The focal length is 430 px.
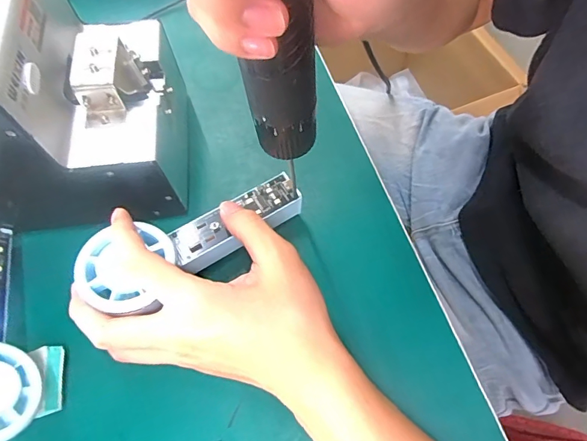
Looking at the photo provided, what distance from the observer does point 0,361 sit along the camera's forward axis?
0.256 metres

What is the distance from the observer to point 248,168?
355 mm

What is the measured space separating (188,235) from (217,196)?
64 mm

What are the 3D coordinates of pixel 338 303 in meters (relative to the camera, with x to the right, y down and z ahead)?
(0.034, 0.061, 0.312)

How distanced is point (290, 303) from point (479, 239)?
292 millimetres

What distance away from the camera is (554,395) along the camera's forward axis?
472 mm

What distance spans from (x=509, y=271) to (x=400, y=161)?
0.199 m

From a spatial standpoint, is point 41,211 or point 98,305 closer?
point 98,305

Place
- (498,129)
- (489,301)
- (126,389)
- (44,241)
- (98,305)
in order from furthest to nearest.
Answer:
(498,129)
(489,301)
(44,241)
(126,389)
(98,305)

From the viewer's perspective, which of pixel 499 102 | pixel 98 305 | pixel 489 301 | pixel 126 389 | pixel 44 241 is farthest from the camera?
pixel 499 102

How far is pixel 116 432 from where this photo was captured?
0.285 m

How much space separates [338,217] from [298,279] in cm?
10.0

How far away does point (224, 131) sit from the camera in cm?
37.2

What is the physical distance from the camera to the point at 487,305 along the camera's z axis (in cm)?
45.7

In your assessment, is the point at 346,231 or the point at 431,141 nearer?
the point at 346,231

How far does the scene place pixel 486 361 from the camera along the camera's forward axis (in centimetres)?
43.4

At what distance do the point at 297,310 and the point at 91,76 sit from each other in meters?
0.189

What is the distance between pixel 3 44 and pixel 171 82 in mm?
106

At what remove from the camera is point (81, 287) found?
261 millimetres

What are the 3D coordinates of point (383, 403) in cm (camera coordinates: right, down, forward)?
(5.1, 10.4, 24.0)

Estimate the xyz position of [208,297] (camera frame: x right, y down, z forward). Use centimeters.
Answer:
(-4.7, 4.3, 24.3)

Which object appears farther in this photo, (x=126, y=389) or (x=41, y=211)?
(x=41, y=211)

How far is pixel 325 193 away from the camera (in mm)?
337
